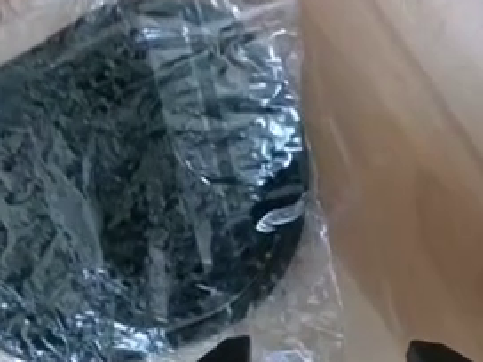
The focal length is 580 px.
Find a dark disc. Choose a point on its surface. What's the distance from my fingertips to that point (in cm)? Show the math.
Where the fingertips would meet: pixel (332, 359), depth ~ 10.9 cm
Dark disc: pixel (121, 201), depth ~ 12.4 cm
Forward = object depth - fingertip depth = 12.4 - 10.9 = 1.5 cm
Right of the fingertips ~ -4.4 cm
Down from the fingertips ~ -3.1 cm
Straight-line distance = sqrt(forward**2 + right**2 + down**2) = sqrt(1.5**2 + (-4.4)**2 + (-3.1)**2) = 5.6 cm
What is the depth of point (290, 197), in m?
0.118
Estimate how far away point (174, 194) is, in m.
0.121
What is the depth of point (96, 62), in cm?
12.1
